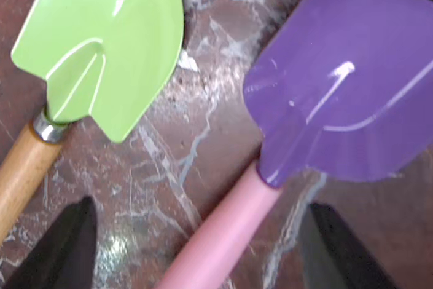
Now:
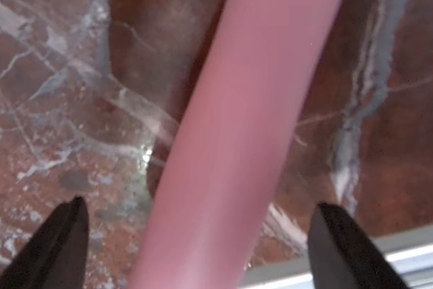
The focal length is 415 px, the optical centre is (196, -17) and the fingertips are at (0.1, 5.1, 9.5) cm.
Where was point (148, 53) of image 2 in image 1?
[201, 184]
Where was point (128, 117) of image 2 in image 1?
[180, 207]
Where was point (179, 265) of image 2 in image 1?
[188, 282]
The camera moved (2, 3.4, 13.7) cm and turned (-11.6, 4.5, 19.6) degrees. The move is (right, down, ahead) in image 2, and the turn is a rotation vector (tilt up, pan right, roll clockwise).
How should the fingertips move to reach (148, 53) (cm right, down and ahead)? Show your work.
Same point in image 1: (201, 184)
Lens distortion: small, but non-square pixels can throw off triangulation
Depth by eye ≈ 9.2 cm
Right of the camera ≈ -1.0 cm
Down from the camera ≈ 1.4 cm
Offset = (right, down, depth) - fingertips = (-1.0, 1.4, 9.2) - (0.1, 5.1, 9.5) = (-1.1, -3.7, -0.3) cm
Between the fingers? no
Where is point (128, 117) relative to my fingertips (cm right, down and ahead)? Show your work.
Same point in image 1: (180, 207)
Lens distortion: small, but non-square pixels can throw off triangulation
Depth by eye ≈ 10.2 cm
Right of the camera ≈ -1.7 cm
Down from the camera ≈ 3.1 cm
Offset = (right, down, depth) - fingertips = (-1.7, 3.1, 10.2) - (0.1, 5.1, 9.5) = (-1.8, -2.0, 0.7) cm
Between the fingers? maybe
